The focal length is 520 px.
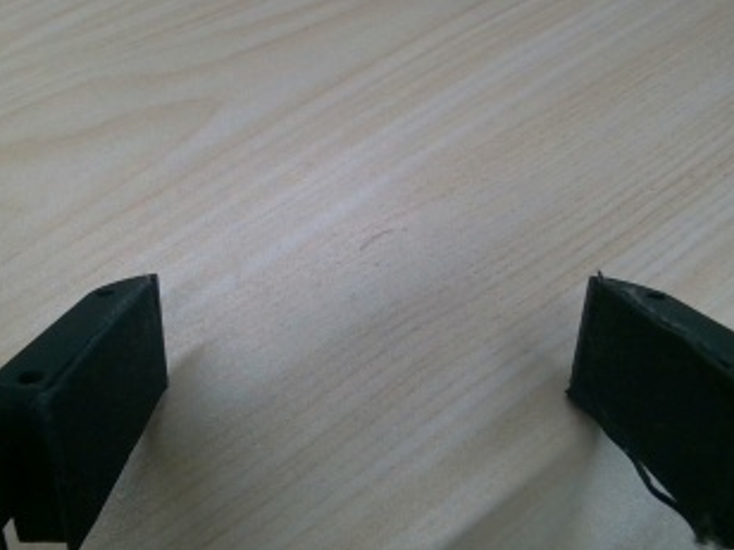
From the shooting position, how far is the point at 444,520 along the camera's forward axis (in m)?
0.093

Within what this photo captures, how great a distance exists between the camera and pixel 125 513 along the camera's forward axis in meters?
0.089

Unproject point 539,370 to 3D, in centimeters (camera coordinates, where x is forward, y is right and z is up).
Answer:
(10.8, 3.5, -1.9)

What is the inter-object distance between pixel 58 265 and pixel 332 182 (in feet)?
0.218

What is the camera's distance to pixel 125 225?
11.7cm

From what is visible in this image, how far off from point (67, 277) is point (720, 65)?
182 millimetres

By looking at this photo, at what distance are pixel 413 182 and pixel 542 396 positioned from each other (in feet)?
0.188

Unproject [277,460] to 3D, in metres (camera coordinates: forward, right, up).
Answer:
(0.096, -0.017, -0.035)

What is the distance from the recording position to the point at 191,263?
0.114 metres

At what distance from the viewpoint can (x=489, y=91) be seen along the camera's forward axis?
0.145 meters

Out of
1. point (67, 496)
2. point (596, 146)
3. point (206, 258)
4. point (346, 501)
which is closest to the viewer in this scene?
point (67, 496)

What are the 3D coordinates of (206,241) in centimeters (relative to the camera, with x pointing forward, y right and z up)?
(11.7, -3.7, 0.8)

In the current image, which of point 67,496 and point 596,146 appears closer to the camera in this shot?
point 67,496

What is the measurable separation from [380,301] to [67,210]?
0.077 m

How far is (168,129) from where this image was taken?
0.132m

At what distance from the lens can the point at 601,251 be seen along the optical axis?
0.122 metres

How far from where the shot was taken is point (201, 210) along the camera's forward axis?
0.120 meters

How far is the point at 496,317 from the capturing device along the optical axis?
113 millimetres

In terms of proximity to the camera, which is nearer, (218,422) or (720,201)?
(218,422)

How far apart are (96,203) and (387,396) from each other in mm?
82

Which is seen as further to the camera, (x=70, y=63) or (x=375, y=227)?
(x=70, y=63)

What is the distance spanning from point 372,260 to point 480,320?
0.026 metres

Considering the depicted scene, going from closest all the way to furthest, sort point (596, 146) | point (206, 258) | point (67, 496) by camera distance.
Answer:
point (67, 496) → point (206, 258) → point (596, 146)
